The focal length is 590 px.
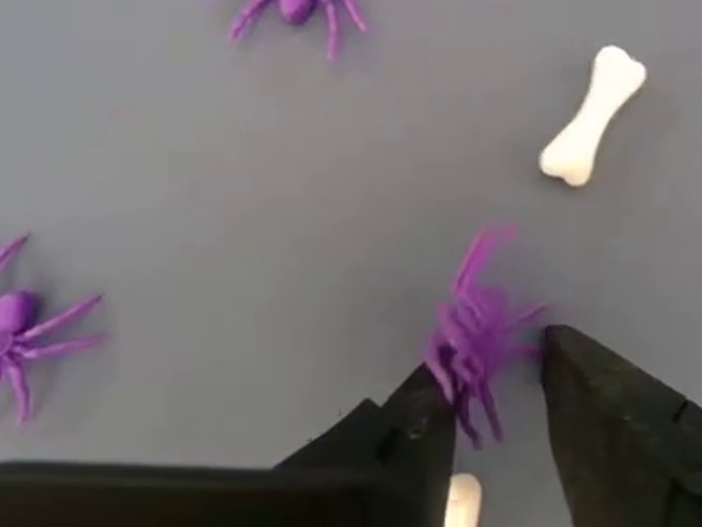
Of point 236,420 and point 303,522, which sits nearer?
point 303,522

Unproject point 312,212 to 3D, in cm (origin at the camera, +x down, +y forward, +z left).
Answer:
(-0.9, 10.0, 0.6)

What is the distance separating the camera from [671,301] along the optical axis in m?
0.09

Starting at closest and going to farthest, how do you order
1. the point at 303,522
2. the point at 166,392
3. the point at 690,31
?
the point at 303,522 < the point at 690,31 < the point at 166,392

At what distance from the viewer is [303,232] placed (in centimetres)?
10.1

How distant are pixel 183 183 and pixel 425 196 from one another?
0.134 feet

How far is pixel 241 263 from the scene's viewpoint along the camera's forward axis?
0.338ft

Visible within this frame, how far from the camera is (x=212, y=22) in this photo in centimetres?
10.1

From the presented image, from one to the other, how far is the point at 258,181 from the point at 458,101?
3.6 cm

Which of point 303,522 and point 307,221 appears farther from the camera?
point 307,221

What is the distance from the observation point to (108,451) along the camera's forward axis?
110 mm

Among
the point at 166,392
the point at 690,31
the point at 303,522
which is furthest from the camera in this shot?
the point at 166,392

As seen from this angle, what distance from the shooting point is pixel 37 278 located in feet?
0.36

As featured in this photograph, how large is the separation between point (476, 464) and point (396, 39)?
0.07m

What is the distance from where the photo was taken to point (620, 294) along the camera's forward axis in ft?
0.30

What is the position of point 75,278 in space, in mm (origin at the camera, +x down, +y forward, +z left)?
(2, 109, 47)

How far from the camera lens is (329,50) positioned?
9.7cm

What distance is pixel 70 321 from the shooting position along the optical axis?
109 millimetres

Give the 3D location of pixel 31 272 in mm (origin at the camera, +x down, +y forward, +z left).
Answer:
(1, 110, 54)

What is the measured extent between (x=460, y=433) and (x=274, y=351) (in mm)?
34

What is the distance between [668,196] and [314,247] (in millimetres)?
59
